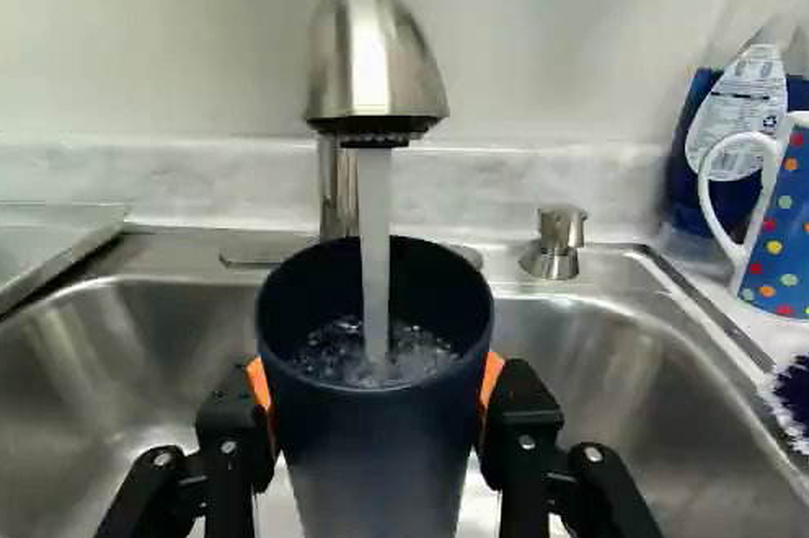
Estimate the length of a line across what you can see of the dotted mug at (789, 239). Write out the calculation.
Physical span ≈ 15.3 cm
Edge pixels: (789, 114), (789, 317)
Span in pixels = 317 − 114 = 203 px
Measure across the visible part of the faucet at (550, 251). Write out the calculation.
Physical span ≈ 6.8 cm
Edge pixels: (546, 279), (559, 204)
Span in pixels = √((559 − 546)² + (279 − 204)²) = 76 px
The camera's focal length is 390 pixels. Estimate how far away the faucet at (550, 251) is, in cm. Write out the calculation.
Distance = focal length × physical span / span in pixels = 390 × 6.8 / 76 = 34.9 cm
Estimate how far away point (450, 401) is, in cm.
9.4
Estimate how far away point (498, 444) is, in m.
0.125
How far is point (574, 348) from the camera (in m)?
0.342
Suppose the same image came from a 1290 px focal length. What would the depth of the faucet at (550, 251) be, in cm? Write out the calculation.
Distance = focal length × physical span / span in pixels = 1290 × 6.8 / 76 = 115.4 cm
